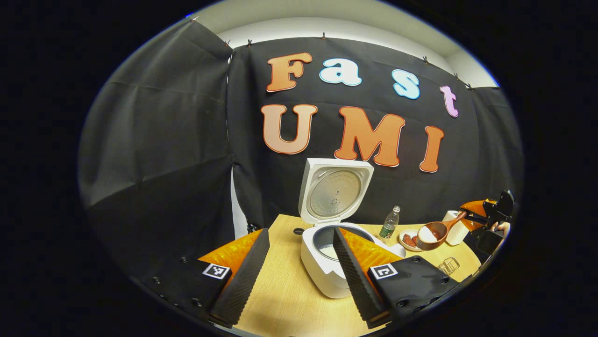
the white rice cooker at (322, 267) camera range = 29.3 cm.
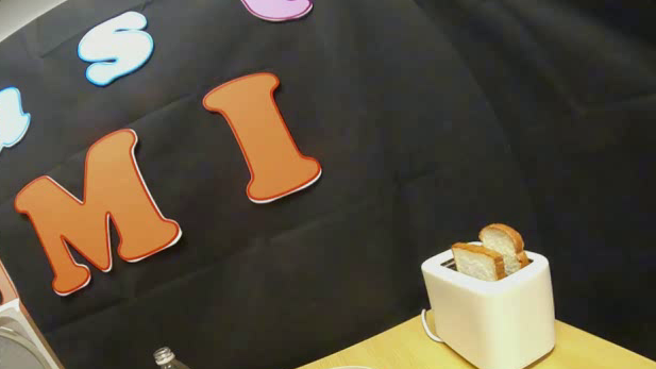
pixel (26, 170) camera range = 59.1 cm.
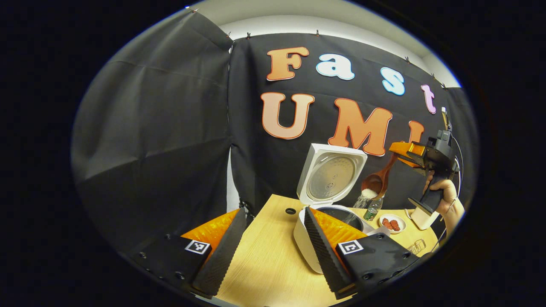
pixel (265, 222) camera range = 56.4 cm.
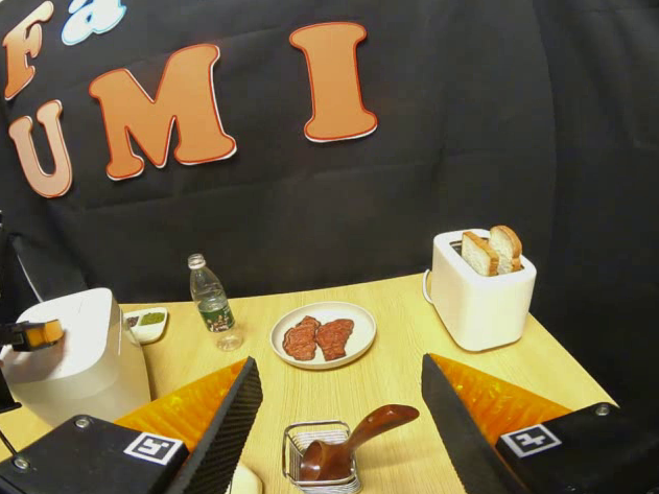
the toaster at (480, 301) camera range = 44.3 cm.
